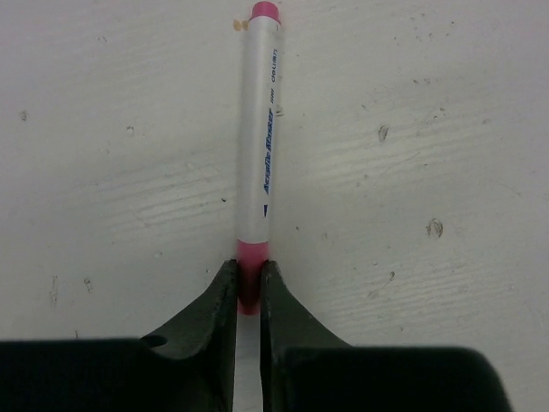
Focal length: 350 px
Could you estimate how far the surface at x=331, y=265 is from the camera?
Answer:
That's 0.149 m.
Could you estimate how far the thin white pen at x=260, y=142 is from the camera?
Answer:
That's 0.142 m.
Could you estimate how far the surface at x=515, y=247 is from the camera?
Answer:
That's 0.147 m.
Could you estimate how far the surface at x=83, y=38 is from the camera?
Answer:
That's 0.143 m.
